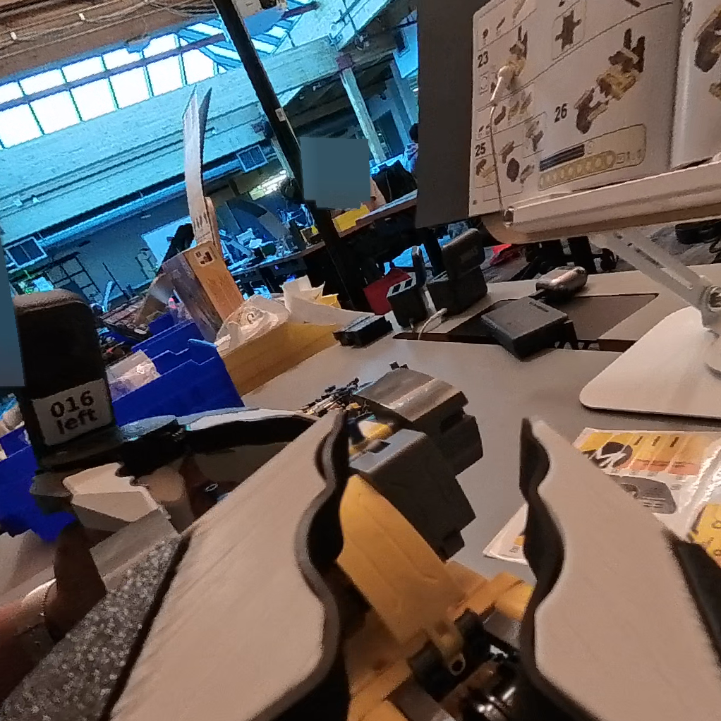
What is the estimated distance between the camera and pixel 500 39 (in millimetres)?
403

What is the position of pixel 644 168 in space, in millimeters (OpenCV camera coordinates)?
(142, -90, 285)

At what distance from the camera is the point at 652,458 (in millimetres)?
305

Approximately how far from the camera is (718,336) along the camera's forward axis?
1.263 feet

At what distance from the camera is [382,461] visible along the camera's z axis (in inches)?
6.97

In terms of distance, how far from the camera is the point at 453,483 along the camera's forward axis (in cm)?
18.0

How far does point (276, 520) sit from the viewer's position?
0.313 feet

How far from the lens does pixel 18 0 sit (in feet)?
19.015

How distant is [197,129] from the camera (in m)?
1.421

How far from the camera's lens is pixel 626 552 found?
8.1 cm
